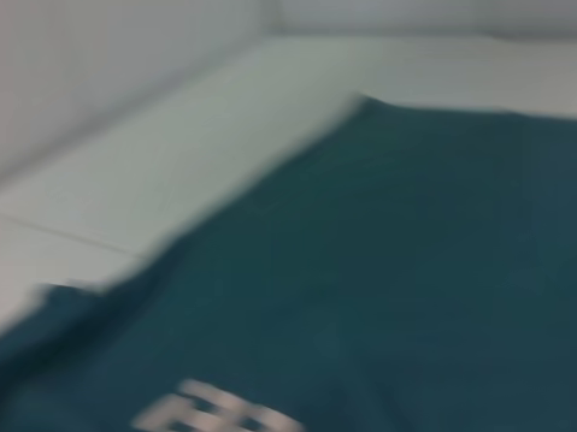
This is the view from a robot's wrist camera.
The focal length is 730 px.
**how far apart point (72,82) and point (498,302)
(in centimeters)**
around 70.2 centimeters

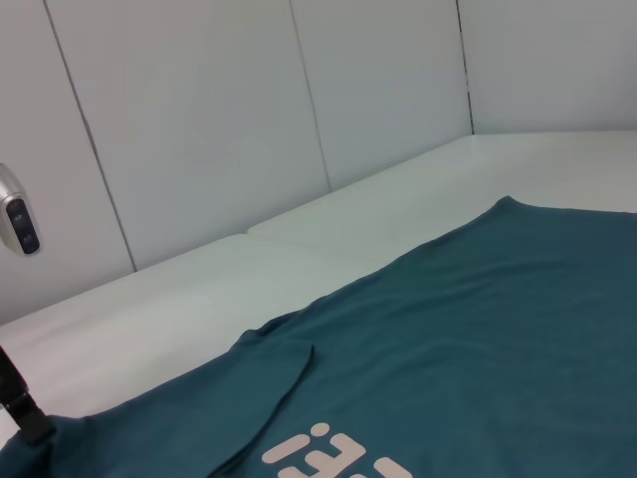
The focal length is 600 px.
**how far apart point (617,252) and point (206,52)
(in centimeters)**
around 65.7 centimeters

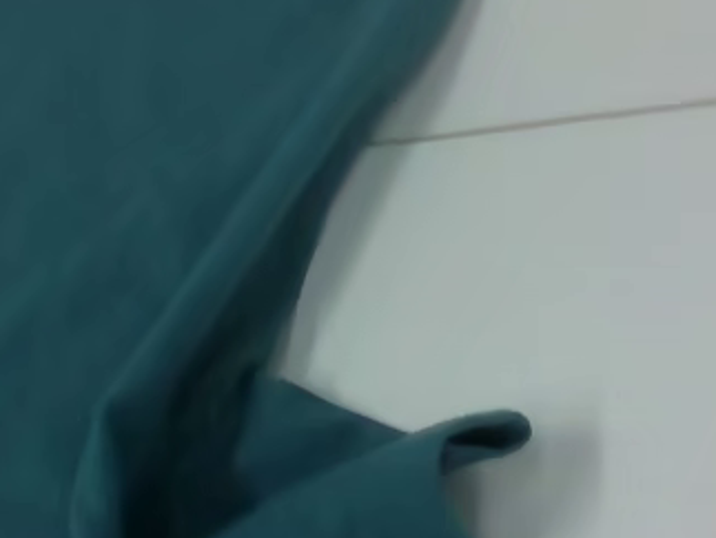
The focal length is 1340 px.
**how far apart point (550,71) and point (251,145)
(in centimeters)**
around 8.1 centimeters

